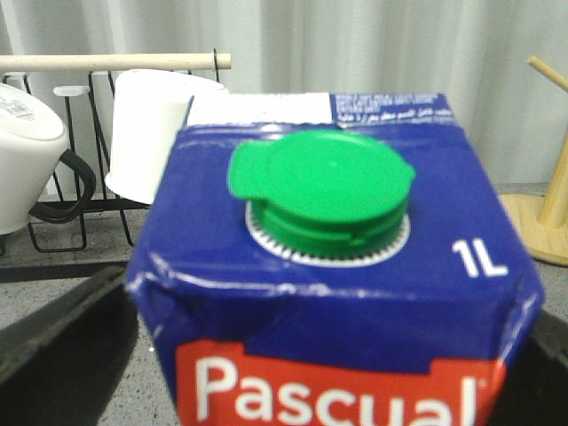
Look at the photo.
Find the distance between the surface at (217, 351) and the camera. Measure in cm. 7.2
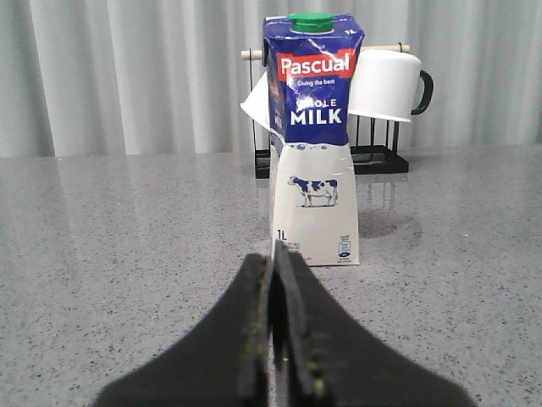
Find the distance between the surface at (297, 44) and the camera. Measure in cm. 29.6
